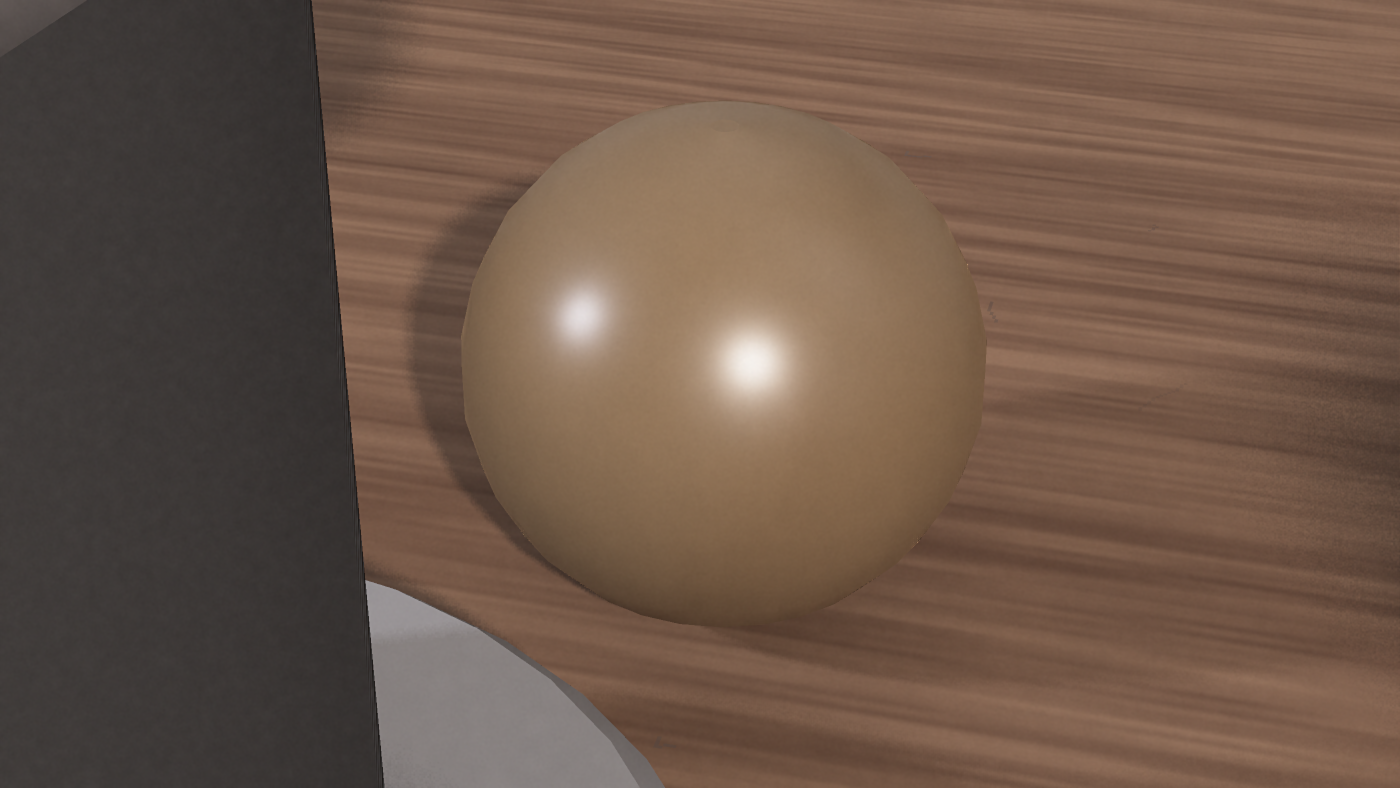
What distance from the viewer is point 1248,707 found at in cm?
29.6

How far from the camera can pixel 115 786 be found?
159mm

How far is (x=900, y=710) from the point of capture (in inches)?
11.62

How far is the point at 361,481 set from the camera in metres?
0.339

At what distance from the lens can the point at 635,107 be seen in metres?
0.445

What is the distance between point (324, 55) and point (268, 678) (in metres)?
0.313

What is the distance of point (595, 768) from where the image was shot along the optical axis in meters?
0.233

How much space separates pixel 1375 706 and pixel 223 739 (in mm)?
177

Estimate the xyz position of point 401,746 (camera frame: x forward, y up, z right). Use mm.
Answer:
(236, -35, -30)

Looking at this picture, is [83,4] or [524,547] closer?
[83,4]

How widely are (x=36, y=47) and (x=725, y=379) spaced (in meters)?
0.143

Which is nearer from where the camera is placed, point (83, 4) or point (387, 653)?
point (83, 4)

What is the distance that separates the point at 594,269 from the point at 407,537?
0.069 meters

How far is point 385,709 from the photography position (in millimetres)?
241

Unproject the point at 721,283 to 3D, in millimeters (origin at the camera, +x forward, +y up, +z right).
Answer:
(269, 13, 2)

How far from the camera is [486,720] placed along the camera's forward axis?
239mm

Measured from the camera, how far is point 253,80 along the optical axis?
15.1 centimetres

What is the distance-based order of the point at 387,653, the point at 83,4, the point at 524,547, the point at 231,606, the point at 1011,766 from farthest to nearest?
the point at 524,547 > the point at 1011,766 > the point at 387,653 > the point at 231,606 > the point at 83,4

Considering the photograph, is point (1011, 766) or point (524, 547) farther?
point (524, 547)

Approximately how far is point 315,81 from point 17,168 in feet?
0.126

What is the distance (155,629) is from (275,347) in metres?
0.021

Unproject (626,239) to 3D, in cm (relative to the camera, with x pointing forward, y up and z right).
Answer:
(27.4, 1.8, -0.9)

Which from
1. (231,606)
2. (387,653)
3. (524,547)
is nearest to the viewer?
(231,606)
